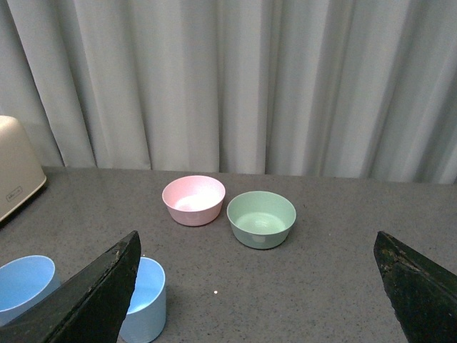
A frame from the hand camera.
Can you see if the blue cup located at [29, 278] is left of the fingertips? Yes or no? yes
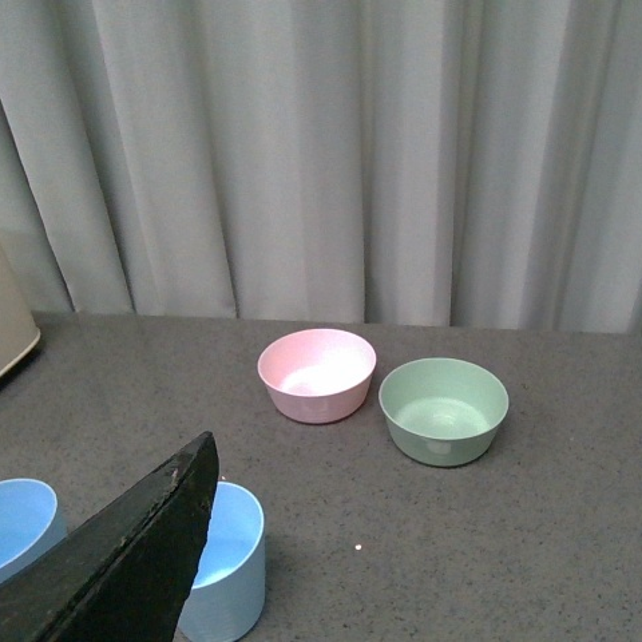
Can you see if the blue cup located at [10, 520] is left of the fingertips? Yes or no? yes
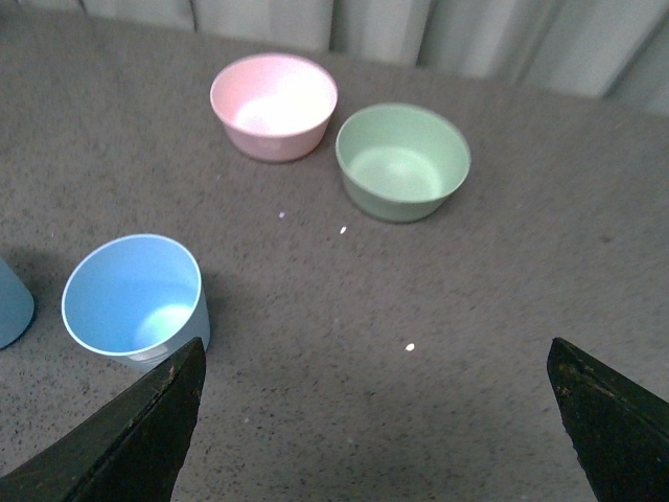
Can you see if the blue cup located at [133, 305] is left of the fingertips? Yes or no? yes
